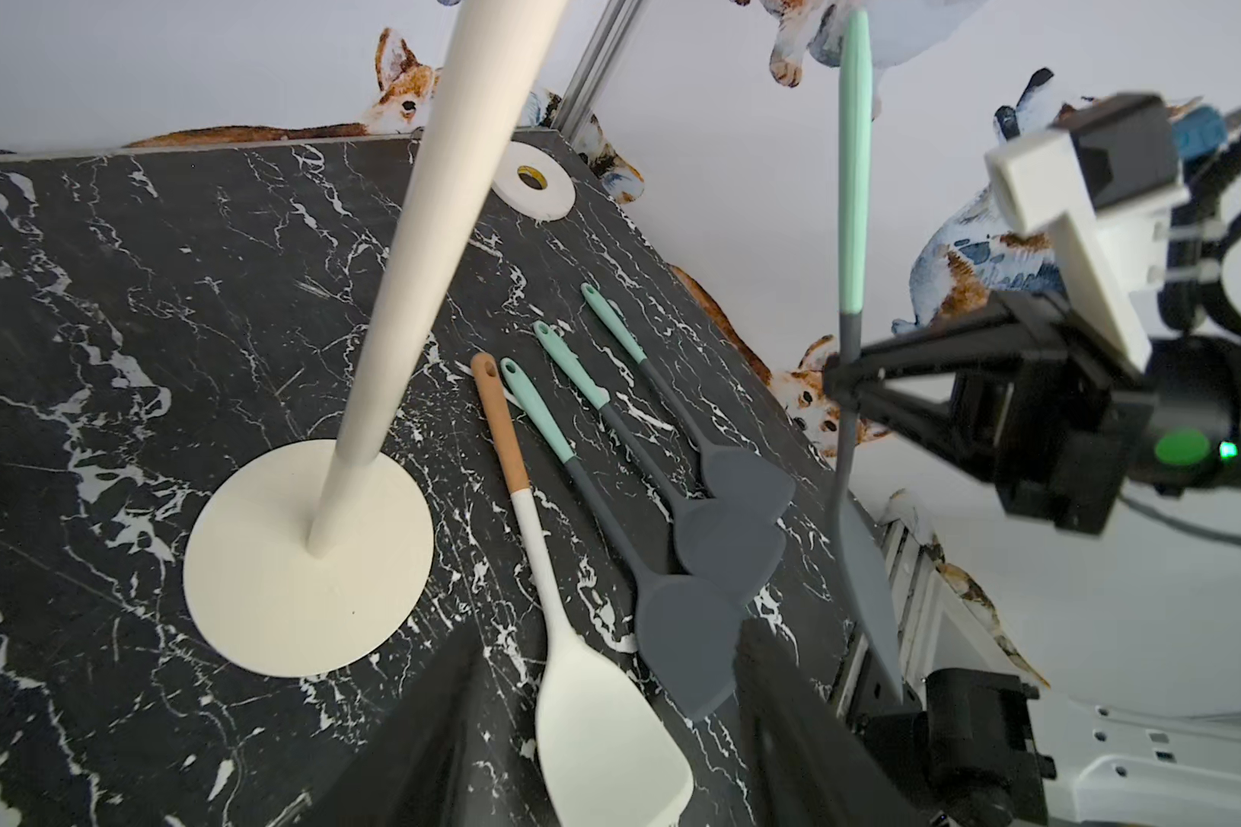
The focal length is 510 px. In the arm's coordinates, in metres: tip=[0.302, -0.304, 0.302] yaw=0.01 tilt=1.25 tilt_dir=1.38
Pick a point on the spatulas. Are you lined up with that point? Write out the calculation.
Spatulas: pixel (688, 634)
Where the gripper would land if lowered straight down: (348, 774)
Error right in the picture ≈ 0.222 m
Error up in the picture ≈ 0.090 m
Picture right, in the arm's axes = (cos(yaw), sin(yaw)) = (cos(0.01), sin(0.01)) = (1.000, 0.010)
Picture up, in the arm's axes = (-sin(yaw), cos(yaw)) = (-0.010, 1.000)
Move = error right × picture right + error up × picture up = 0.222 × (1.000, 0.010) + 0.090 × (-0.010, 1.000) = (0.221, 0.092) m
Goal = tip + move = (0.302, -0.304) + (0.221, 0.092) = (0.523, -0.212) m
Length of the move = √(0.221² + 0.092²) = 0.239 m
Lined up (within 0.02 m)? 0.239 ≥ 0.02, so no
